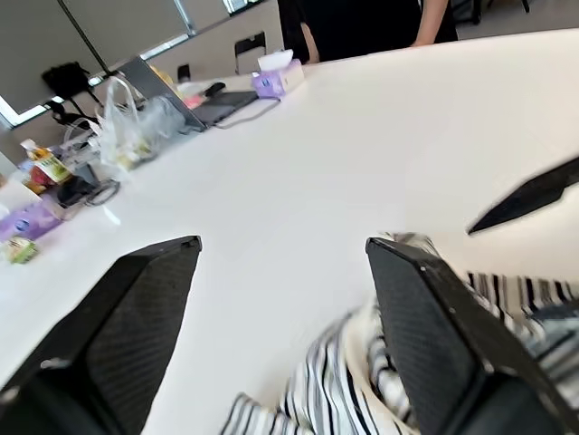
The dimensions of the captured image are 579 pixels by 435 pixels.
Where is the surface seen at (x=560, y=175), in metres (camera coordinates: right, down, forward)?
(0.152, -0.032, 0.153)

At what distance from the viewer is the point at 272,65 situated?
0.778m

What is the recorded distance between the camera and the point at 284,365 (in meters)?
0.223

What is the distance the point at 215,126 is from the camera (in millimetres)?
770

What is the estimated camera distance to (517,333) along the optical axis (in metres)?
0.179

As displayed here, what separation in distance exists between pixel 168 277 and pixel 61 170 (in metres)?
1.003

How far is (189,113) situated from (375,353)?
79.6 centimetres

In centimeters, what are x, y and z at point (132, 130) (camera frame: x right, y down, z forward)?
(-41.3, -26.5, 71.9)

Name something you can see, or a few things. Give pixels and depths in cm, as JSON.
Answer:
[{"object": "laptop", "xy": [169, 92], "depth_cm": 74.3}, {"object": "tissue box", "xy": [276, 76], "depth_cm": 74.0}]

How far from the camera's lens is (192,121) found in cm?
80.1

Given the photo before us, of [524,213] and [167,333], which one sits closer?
[167,333]

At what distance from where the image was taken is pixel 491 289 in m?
0.207

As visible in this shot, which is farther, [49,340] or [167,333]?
[167,333]

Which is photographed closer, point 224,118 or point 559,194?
point 559,194

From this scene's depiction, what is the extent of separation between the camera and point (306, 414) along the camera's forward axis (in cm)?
18.4

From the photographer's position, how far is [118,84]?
2.235 feet

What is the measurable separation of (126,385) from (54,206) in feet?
2.640

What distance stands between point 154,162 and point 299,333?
0.668m
